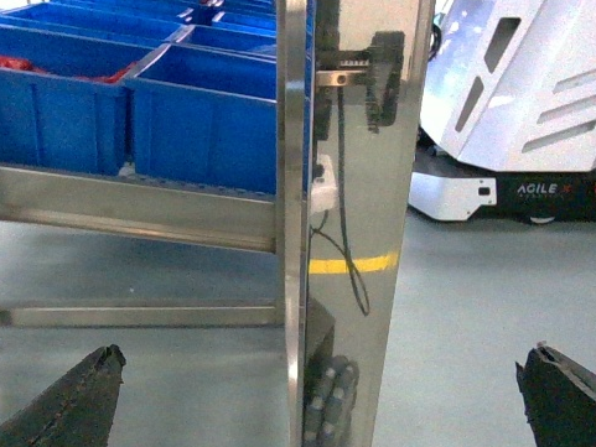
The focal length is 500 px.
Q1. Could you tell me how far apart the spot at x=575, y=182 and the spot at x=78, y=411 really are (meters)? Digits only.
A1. 1.457

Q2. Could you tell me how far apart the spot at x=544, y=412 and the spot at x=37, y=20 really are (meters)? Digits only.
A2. 1.556

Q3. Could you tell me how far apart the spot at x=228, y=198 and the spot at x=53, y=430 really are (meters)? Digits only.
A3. 0.788

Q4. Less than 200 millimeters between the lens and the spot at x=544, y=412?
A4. yep

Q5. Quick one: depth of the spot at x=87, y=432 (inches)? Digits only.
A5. 3.3

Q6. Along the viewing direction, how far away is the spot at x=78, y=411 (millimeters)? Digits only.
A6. 81

